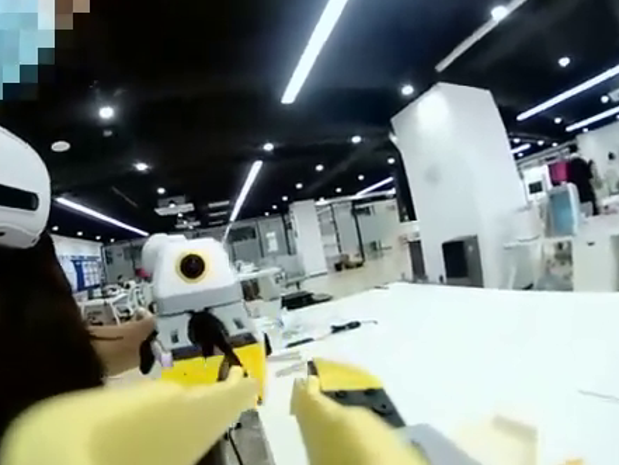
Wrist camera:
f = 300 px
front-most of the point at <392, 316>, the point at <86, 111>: the point at <392, 316>
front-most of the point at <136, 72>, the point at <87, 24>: the point at <87, 24>
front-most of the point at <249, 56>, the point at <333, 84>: the point at <249, 56>
